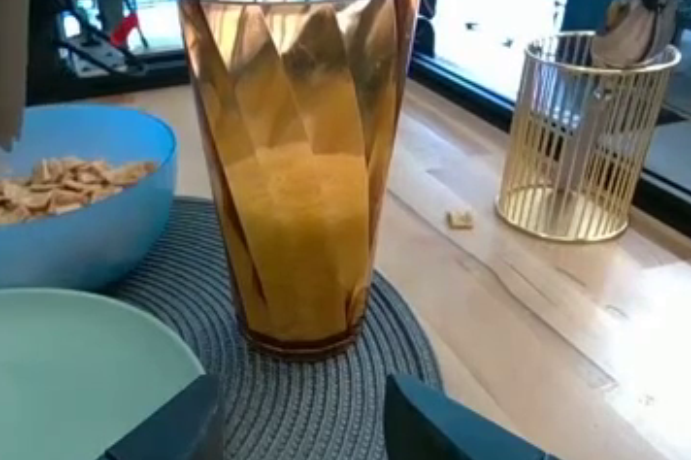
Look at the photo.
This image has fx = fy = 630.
how far forward along the tool axis is the small blue bowl @ x=10, y=200 relative to the finger tips
Tell me briefly.
Roughly 273mm.
does the gripper need to shift left to line up with the small blue bowl @ x=10, y=200
yep
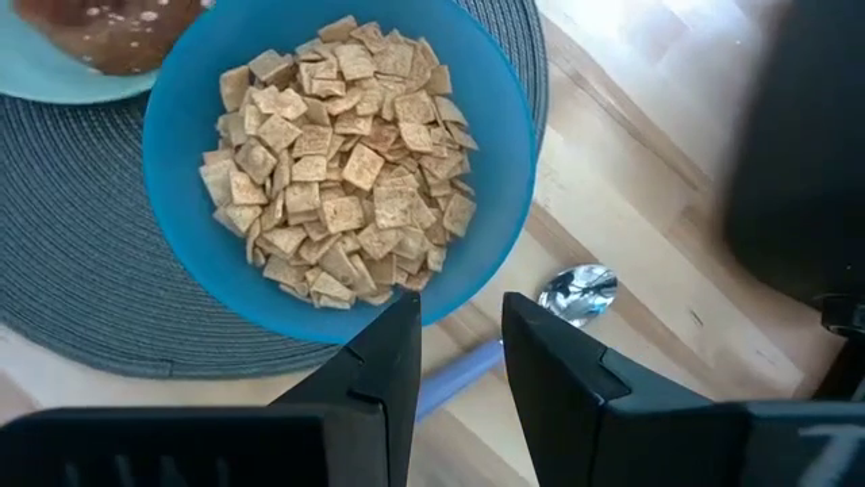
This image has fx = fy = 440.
how far forward along the tool axis is the small blue bowl @ x=338, y=149 relative to the finger tips
Tell me briefly.
Roughly 137mm.
does the gripper need to shift left to line up with the small blue bowl @ x=338, y=149
yep
